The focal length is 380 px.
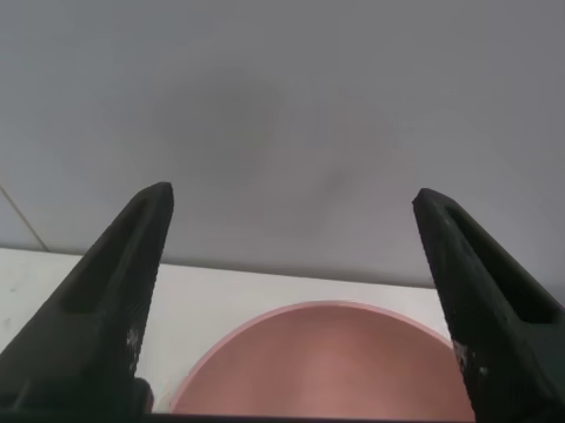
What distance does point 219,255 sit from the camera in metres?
0.28

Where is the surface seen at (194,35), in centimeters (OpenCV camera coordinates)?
(-3.6, -7.2, 15.4)

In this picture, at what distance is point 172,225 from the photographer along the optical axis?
25.2 centimetres

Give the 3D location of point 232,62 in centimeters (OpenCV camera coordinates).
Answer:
(-2.2, -6.3, 16.2)

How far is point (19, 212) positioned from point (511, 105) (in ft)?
0.98

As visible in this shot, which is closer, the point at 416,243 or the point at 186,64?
the point at 186,64

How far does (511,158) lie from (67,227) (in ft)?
0.91

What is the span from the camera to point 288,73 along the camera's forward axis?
6.47 inches

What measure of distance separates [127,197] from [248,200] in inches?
3.06

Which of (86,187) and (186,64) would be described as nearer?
(186,64)

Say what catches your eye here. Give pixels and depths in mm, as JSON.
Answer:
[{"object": "pink bowl", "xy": [323, 370], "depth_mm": 199}]

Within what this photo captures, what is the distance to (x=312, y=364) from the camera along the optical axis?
0.20m

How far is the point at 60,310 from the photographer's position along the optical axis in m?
0.07

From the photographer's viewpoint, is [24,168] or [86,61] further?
[24,168]

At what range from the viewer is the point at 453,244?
96 millimetres

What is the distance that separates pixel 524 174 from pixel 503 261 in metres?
0.13

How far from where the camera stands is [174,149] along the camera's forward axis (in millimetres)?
202

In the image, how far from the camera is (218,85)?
0.561 feet
